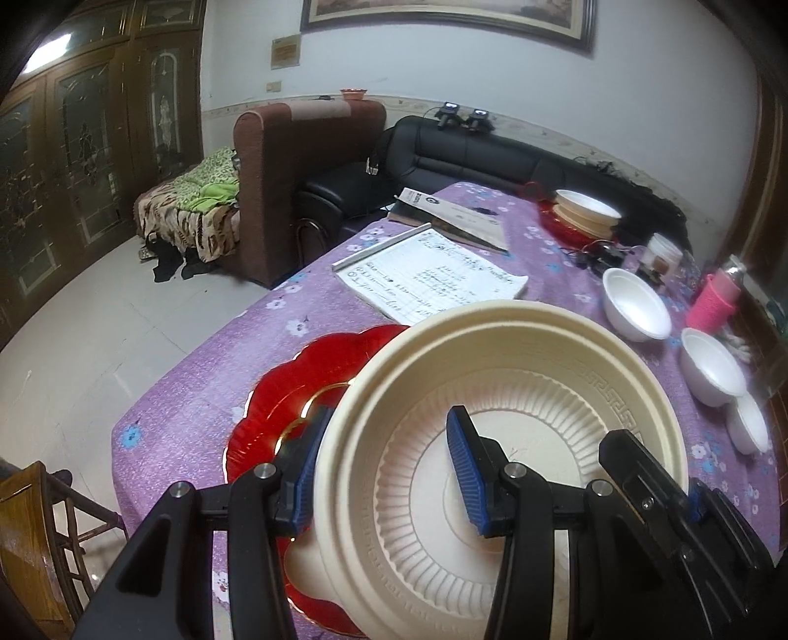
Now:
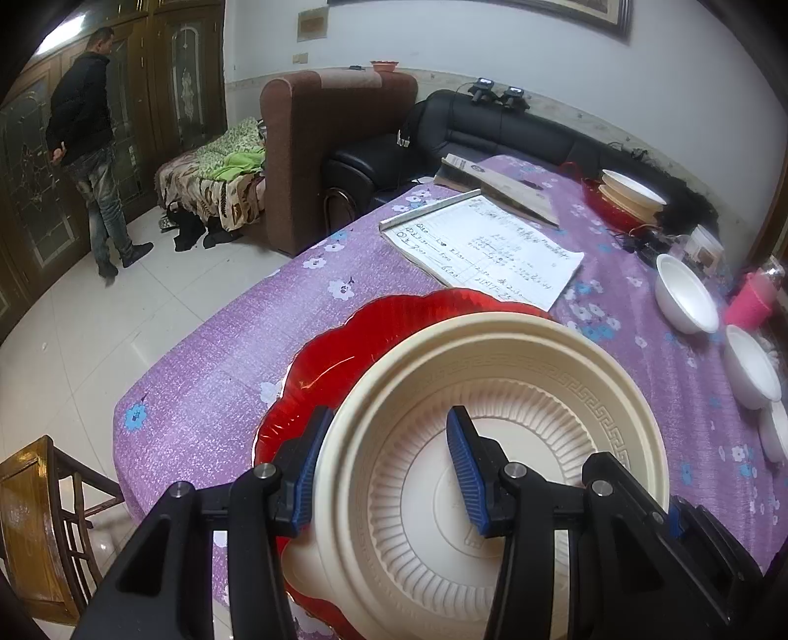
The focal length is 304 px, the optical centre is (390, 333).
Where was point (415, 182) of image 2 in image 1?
[383, 211]
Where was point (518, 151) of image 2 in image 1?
[483, 173]
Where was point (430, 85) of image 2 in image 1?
[398, 111]
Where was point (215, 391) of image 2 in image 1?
[196, 415]
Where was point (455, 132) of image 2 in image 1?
[422, 157]
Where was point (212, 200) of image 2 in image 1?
[189, 231]
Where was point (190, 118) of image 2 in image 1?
[168, 146]
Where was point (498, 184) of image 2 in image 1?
[450, 216]
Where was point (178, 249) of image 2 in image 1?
[157, 280]
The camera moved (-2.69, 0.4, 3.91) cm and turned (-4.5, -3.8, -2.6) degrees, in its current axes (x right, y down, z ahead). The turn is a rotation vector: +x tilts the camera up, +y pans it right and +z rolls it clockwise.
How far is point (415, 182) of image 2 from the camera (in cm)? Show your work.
In image 1: (383, 211)
Lens distortion: too large to triangulate
Estimated depth ≈ 126.0 cm
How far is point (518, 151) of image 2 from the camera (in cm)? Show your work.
In image 1: (483, 173)
Lens distortion: too large to triangulate
Estimated depth ≈ 117.5 cm
